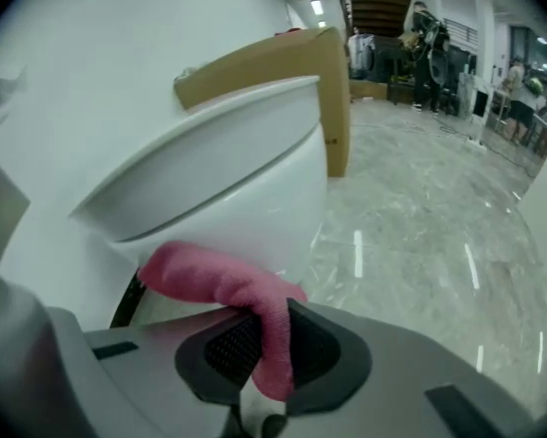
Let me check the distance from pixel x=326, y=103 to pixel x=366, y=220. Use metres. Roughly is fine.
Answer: 0.48 metres
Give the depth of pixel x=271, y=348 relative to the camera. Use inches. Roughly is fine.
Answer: 3 inches
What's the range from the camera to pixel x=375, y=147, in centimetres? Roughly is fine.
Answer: 81 centimetres
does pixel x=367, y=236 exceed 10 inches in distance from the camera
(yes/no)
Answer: yes
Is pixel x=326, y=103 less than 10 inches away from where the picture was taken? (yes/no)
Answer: no
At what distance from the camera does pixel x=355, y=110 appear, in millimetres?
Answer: 1393 millimetres
